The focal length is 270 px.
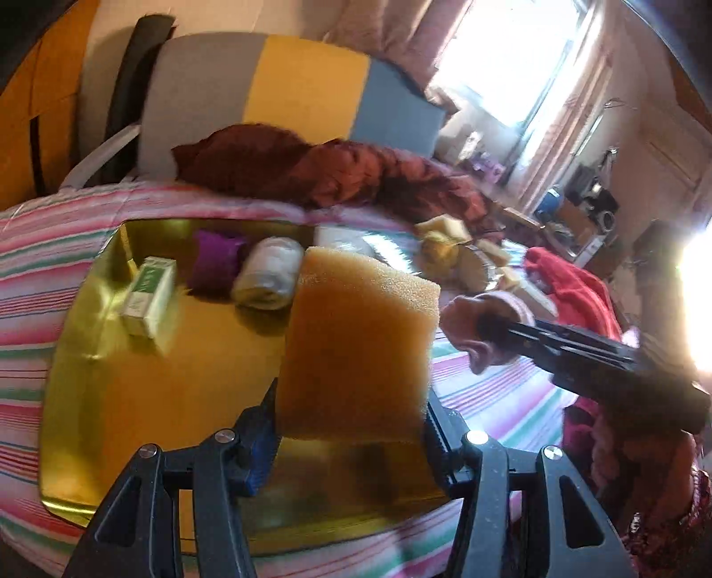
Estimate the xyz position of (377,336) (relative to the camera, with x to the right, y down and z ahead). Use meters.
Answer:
(0.009, 0.009, 0.089)

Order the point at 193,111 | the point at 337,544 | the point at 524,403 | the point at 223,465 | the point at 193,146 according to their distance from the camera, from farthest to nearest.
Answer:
the point at 193,111 → the point at 193,146 → the point at 524,403 → the point at 337,544 → the point at 223,465

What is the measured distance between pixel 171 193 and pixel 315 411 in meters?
0.416

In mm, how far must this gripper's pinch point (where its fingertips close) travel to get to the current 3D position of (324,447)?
93

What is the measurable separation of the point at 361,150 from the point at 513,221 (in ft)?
3.863

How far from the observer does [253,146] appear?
336 mm

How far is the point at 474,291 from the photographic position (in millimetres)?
385

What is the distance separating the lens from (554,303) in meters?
0.503

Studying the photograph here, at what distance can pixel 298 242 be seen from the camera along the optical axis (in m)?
0.284

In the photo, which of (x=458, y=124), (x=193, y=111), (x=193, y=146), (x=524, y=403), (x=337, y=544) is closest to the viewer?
(x=337, y=544)

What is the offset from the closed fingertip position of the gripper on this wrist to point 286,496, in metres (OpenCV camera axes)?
(-0.044, 0.095, 0.024)

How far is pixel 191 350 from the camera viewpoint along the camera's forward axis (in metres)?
0.200

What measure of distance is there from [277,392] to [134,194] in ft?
1.439

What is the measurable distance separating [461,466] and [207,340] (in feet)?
0.703

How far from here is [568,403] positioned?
1.055 ft

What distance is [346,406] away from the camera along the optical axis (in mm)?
87

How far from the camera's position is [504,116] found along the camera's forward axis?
1.143 m

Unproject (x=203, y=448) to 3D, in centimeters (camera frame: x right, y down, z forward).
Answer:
(-4.4, 4.1, 6.6)

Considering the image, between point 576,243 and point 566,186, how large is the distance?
52.5cm

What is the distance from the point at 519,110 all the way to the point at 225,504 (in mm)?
2021

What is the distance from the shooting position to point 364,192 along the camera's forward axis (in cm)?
44.8

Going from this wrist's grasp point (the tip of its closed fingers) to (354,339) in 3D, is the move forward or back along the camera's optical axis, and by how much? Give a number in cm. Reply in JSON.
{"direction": "back", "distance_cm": 4.2}

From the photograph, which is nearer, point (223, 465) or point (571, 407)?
point (223, 465)

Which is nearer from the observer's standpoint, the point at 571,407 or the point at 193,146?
the point at 571,407

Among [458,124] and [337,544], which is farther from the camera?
[458,124]

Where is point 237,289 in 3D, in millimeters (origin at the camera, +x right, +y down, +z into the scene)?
(-99, -19, 228)

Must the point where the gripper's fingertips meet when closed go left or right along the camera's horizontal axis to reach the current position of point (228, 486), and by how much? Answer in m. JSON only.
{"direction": "left", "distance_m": 0.032}
